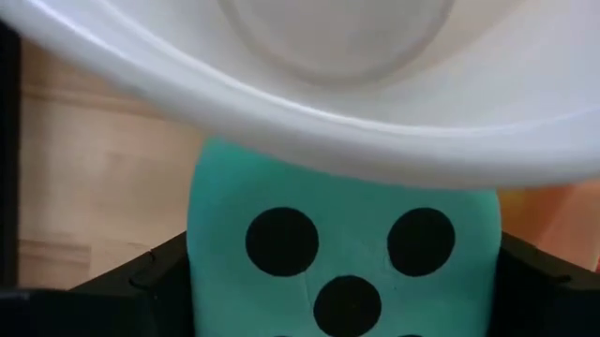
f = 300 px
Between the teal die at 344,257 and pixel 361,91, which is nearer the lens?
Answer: The teal die at 344,257
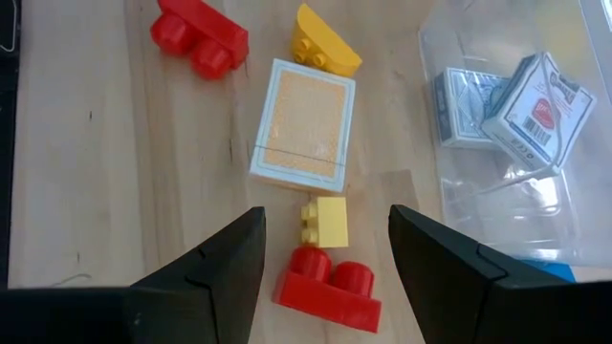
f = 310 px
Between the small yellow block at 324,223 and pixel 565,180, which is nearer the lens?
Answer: The small yellow block at 324,223
